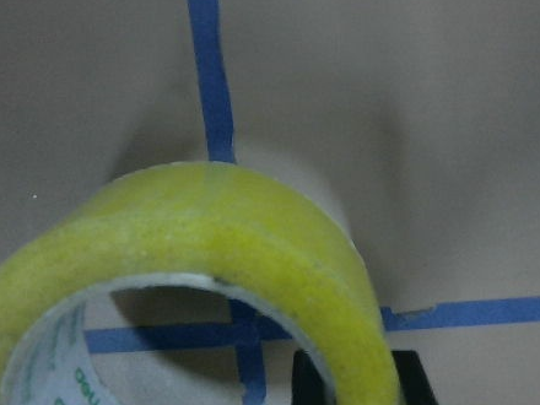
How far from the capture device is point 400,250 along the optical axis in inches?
8.07

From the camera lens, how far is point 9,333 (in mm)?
143

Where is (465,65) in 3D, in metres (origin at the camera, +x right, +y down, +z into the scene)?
(0.065, -0.046, 0.185)

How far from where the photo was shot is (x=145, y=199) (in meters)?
0.153

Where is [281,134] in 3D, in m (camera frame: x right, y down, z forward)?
(0.004, -0.024, 0.199)

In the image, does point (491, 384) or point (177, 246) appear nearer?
point (177, 246)

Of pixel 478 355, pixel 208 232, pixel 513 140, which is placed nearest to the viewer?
pixel 208 232

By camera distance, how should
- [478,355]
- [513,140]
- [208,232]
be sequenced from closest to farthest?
[208,232], [513,140], [478,355]

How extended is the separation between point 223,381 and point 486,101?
5.68 inches

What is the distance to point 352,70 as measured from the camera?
190mm

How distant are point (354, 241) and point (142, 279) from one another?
0.094 metres

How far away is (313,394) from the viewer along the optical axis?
0.135m

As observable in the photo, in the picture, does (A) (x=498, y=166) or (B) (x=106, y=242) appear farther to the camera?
(A) (x=498, y=166)

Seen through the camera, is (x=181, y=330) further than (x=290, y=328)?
Yes

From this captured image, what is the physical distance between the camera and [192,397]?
0.232 meters

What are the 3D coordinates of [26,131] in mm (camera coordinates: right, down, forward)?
(-87, -25, 211)

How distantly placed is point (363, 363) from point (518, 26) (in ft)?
0.394

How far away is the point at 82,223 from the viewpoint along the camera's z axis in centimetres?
13.3

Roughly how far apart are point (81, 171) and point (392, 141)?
11.2cm

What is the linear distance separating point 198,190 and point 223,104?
0.052m

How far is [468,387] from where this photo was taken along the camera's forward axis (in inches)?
8.52

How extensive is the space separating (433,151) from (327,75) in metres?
0.045

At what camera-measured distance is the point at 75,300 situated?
5.43 inches
